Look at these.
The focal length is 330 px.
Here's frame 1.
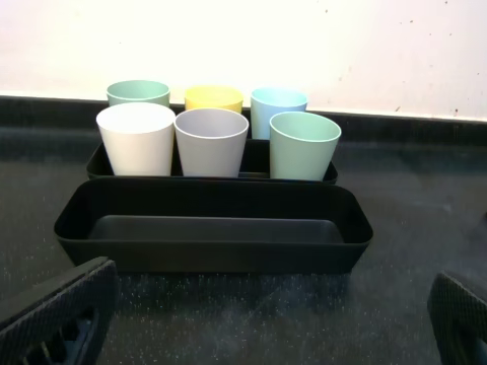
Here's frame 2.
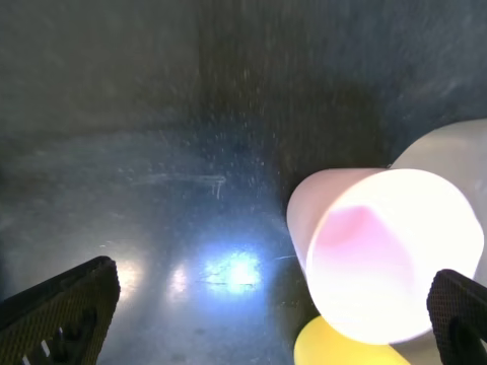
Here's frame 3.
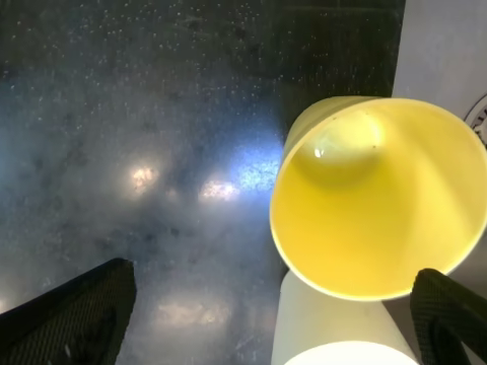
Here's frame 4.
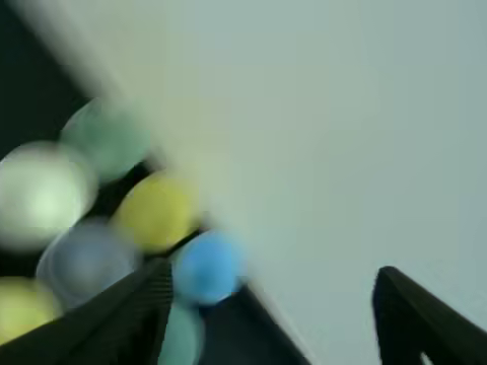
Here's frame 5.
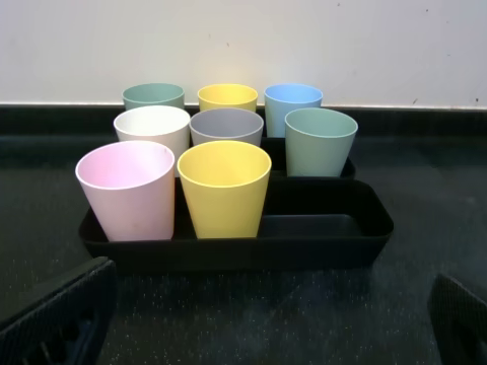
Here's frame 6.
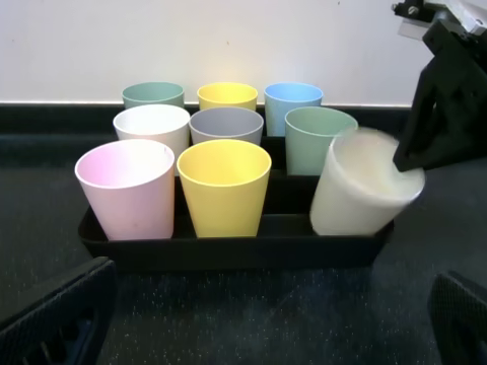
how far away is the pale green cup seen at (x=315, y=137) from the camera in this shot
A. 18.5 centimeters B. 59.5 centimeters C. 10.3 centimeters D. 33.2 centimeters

D

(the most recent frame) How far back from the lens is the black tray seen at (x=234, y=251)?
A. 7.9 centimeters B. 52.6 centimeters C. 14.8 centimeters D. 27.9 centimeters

D

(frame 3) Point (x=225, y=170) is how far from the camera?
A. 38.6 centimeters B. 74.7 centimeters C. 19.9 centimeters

C

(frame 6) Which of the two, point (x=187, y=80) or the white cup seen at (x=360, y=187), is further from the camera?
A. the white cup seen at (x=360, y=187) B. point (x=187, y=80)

B

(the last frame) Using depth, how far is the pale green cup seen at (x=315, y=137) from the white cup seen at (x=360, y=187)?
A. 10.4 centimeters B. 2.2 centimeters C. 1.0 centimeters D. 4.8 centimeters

A

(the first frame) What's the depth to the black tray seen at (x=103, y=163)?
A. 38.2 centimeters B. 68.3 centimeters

A

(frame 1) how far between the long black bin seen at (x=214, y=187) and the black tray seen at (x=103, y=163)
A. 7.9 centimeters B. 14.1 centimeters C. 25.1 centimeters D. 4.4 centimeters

B

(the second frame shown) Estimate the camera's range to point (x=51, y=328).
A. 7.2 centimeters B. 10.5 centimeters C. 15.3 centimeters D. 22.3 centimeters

A

